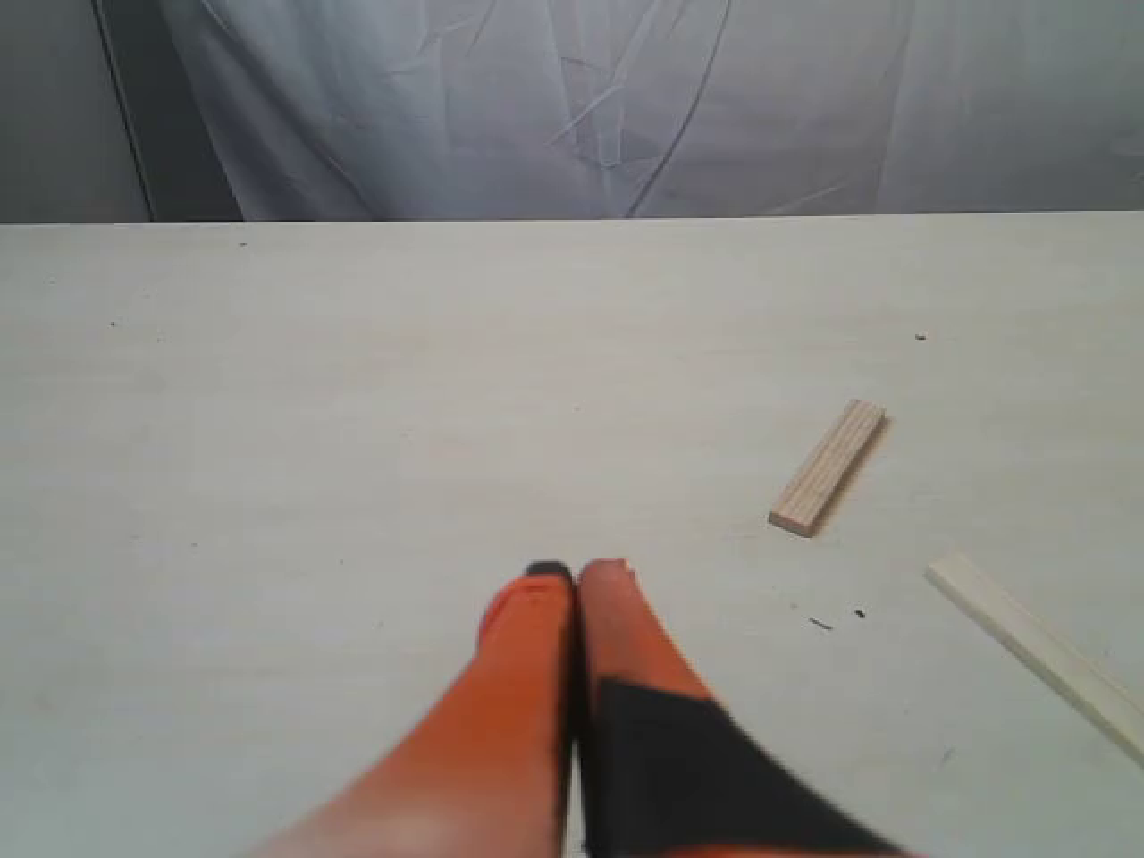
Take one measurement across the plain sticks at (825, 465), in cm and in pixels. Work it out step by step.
Actual span ≈ 2.1 cm
Endpoints: (810, 455), (849, 480)
Apparent span = √((849 − 810)² + (480 − 455)²) = 46 px
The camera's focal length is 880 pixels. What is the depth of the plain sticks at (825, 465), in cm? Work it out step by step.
Depth = focal length × actual span / apparent span = 880 × 2.1 / 46 = 40.2 cm
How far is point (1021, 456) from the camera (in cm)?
44.4
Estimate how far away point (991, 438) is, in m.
0.456
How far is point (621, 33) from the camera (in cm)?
72.6
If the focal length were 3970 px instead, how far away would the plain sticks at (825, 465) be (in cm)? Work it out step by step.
Depth = focal length × actual span / apparent span = 3970 × 2.1 / 46 = 181.2 cm
